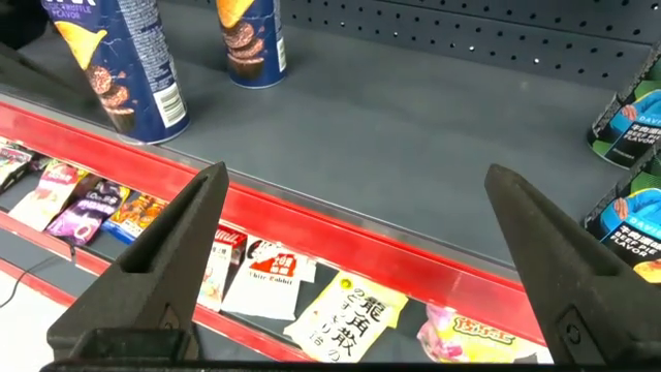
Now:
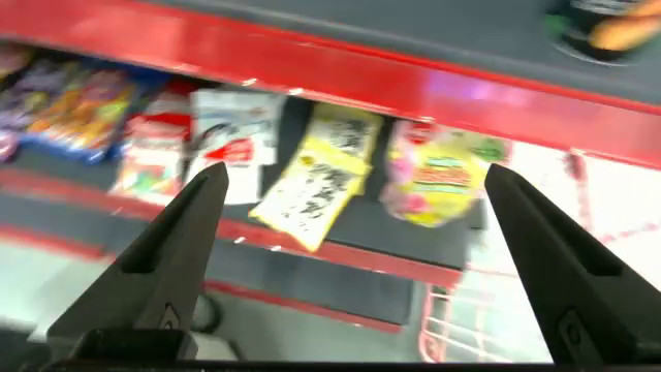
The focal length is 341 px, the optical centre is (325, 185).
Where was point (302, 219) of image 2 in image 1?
[333, 347]
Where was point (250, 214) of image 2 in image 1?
[285, 331]
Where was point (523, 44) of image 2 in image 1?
hidden
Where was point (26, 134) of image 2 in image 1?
[106, 224]
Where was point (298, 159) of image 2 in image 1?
[338, 281]
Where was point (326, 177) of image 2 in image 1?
[363, 304]
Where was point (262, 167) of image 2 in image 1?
[300, 287]
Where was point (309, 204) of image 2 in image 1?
[342, 331]
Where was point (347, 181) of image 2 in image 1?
[383, 311]
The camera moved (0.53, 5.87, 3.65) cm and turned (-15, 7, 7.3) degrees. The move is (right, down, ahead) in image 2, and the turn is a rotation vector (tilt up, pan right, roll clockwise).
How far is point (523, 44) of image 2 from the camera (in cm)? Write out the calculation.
Same point in image 1: hidden, so can't triangulate
Depth by eye ≈ 21.2 cm
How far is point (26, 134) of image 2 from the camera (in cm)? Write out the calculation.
Same point in image 1: (106, 224)
Lens distortion: small
Without the rotation = (106, 224) rotated by (15, -7, -7.3) degrees = (45, 167)
Parallax in y = 167 - 134 = 33 px
Pixels from centre = 167 - 185 = -18 px
Depth = (focal length · move down - pixels from centre · move ahead) / parallax = (341 · 5.87 - (-18) · 3.65) / 33 = (2001.67 - (-65.7)) / 33 = 2067.37 / 33 = 62.6 cm
